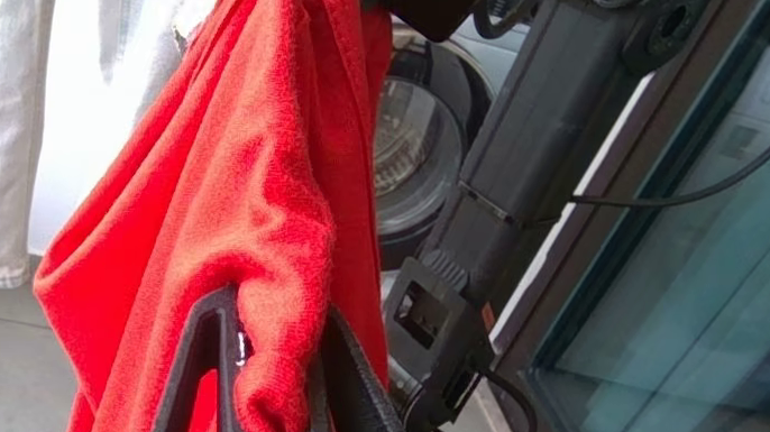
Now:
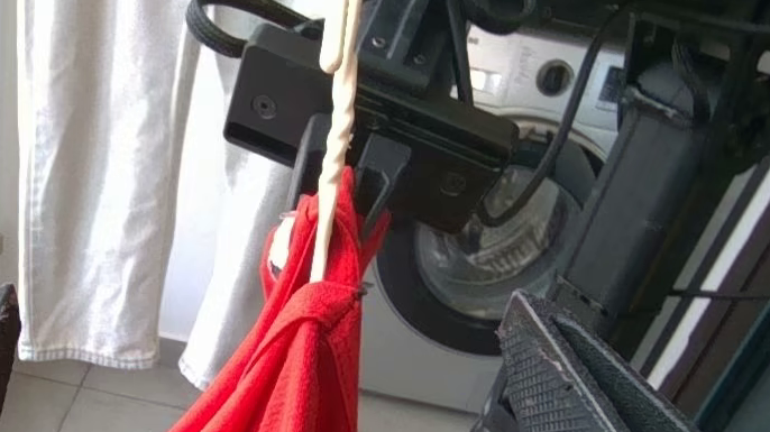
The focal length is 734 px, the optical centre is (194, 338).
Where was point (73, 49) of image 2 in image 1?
out of view
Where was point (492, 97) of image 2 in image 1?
hidden
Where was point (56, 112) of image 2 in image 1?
out of view
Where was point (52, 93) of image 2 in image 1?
out of view
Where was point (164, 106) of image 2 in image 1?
out of view
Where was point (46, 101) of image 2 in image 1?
out of view
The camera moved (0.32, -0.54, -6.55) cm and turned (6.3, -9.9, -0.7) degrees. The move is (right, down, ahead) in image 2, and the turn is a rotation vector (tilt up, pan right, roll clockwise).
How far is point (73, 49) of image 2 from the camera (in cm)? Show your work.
Same point in image 1: out of view, so can't triangulate
Depth by eye ≈ 83.8 cm
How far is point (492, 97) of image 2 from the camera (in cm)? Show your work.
Same point in image 1: hidden, so can't triangulate
Depth by eye ≈ 134.8 cm
